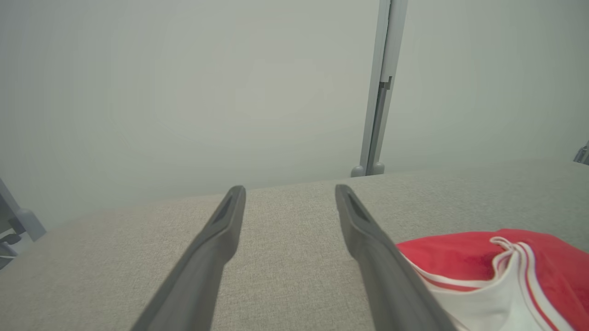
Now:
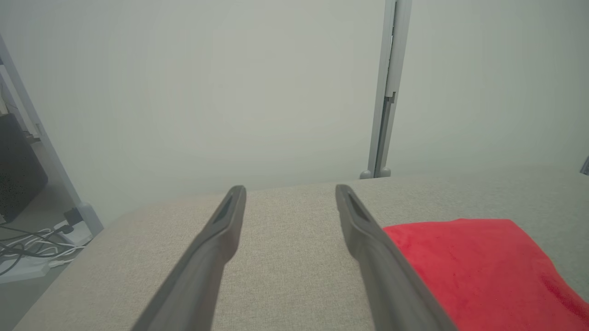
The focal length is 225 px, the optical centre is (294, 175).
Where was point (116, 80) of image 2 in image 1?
[51, 55]
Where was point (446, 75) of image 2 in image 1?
[446, 59]
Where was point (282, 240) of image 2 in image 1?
[261, 267]
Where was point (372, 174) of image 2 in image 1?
[364, 170]
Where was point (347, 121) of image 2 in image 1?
[337, 109]
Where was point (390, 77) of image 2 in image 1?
[386, 59]
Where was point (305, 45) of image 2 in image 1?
[289, 16]
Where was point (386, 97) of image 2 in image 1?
[381, 83]
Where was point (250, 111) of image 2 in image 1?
[223, 97]
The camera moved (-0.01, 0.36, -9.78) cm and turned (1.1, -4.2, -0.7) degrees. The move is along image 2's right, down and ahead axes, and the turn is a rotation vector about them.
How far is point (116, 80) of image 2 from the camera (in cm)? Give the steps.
Match in image 1: (51, 55)
Lens distortion: too large to triangulate
Depth by eye ≈ 56.1 cm
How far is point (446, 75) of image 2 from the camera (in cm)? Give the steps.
Match in image 1: (446, 59)
Lens distortion: small
With the camera's turn undone = (446, 59) rotated by (-1.1, 4.2, 0.7) degrees = (471, 60)
Disparity in x = 471 - 446 = 25 px
Pixels from centre = 471 - 294 = 177 px
Depth = (focal length · move right - pixels from centre · move ahead) / disparity = (225 · (-0.01) - 177 · (-9.78)) / 25 = (-2.25 - (-1731.06)) / 25 = 1728.81 / 25 = 69.2 cm
